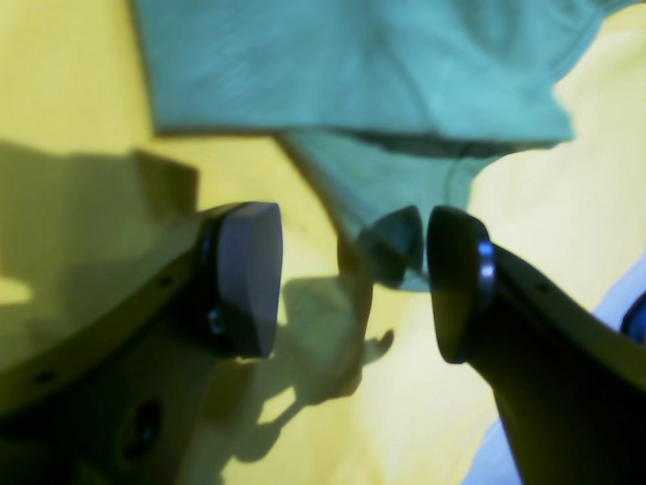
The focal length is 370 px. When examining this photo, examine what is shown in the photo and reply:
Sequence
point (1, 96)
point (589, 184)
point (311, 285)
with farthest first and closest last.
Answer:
1. point (589, 184)
2. point (311, 285)
3. point (1, 96)

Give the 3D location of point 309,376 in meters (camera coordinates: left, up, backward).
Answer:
(0.005, -0.057, -0.157)

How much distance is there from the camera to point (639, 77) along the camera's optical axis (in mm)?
191

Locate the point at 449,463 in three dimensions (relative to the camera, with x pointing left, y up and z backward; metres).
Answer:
(-0.089, -0.154, -0.250)

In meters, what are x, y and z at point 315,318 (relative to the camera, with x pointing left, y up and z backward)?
(0.003, -0.030, -0.146)

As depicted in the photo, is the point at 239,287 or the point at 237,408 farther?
the point at 237,408

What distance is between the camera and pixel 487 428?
0.856ft

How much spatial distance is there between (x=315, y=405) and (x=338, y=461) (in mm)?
50

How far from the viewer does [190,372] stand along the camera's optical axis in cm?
8.2

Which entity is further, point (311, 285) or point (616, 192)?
point (616, 192)

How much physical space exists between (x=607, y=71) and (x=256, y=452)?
0.246m

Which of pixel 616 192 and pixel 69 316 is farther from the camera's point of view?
pixel 616 192

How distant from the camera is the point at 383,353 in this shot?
174 millimetres

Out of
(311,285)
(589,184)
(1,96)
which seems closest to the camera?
(1,96)

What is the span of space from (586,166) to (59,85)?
236 millimetres

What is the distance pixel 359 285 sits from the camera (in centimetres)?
14.8

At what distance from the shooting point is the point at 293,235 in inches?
4.67

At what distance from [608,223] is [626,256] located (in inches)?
2.55

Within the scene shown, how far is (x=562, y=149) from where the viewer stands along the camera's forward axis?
0.181 meters

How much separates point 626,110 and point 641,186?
0.261 ft

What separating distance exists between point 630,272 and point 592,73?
20.6 cm

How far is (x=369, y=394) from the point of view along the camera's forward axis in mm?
182

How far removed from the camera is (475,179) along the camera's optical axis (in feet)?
0.500
